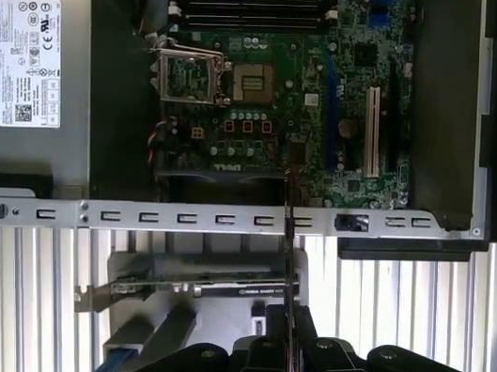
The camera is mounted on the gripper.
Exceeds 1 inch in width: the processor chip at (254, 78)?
yep
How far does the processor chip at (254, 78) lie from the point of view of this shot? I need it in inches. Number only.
14.4
